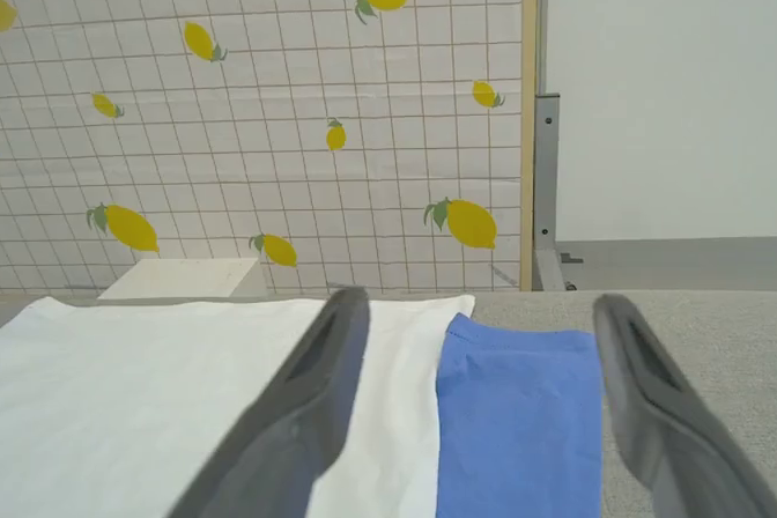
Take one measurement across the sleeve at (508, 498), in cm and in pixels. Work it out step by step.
Actual size ≈ 7.6 cm
Opposite edges: (437, 494), (600, 505)
Size in the image = √((600 − 437)² + (505 − 494)²) = 163 px
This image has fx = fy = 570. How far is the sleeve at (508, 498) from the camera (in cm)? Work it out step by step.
Distance = focal length × actual size ÷ size in the image = 570 × 7.6 ÷ 163 = 26.6 cm
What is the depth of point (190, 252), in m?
1.002
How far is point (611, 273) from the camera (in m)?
1.181
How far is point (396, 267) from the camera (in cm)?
99.2
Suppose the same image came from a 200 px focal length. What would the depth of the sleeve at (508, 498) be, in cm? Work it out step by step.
Distance = focal length × actual size ÷ size in the image = 200 × 7.6 ÷ 163 = 9.3 cm
